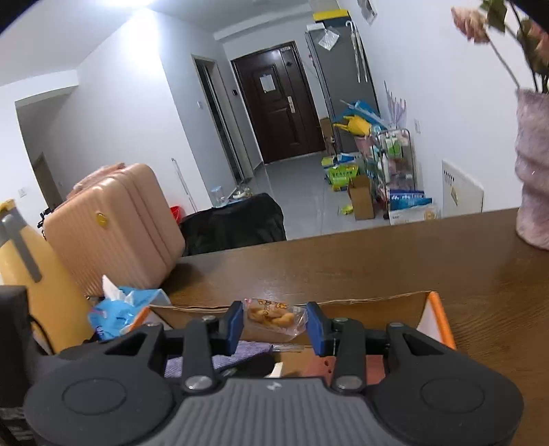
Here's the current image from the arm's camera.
the pink suitcase range from camera - 0.4 metres
closer to camera (the point at (450,210) vs the point at (299,244)) - The point at (299,244)
